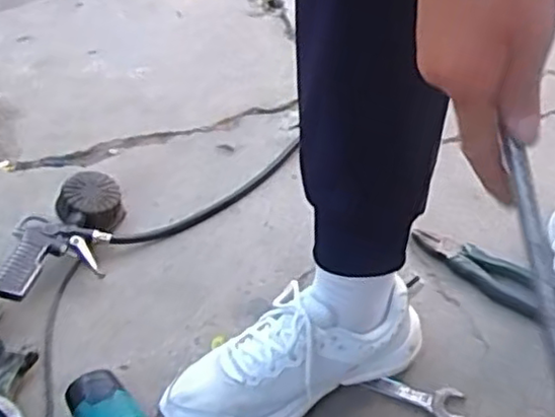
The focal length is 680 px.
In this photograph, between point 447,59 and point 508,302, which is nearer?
point 447,59

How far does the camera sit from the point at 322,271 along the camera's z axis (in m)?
0.615

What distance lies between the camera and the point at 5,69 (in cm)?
116.7

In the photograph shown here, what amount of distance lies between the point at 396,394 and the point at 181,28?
0.837 metres

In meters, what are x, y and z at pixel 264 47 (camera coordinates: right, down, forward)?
(-0.014, -0.275, 1.183)

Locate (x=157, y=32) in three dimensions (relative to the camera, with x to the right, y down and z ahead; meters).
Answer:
(-0.205, -0.311, 1.254)

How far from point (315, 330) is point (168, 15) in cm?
88.5

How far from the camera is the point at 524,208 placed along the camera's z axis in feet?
1.090

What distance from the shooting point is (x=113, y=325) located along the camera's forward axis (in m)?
0.734

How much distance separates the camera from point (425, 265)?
764 mm

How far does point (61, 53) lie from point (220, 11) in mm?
289

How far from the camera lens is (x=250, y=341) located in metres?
0.622

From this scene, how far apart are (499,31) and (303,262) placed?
0.499 meters

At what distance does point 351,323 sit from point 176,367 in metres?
0.198

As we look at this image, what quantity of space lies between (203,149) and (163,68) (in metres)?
0.257

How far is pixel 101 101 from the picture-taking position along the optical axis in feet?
3.527

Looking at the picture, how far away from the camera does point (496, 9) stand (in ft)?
1.030

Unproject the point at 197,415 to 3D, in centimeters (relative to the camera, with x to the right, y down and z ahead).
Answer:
(-6.5, 17.7, 58.6)

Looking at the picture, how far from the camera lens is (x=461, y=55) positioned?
32.4 cm
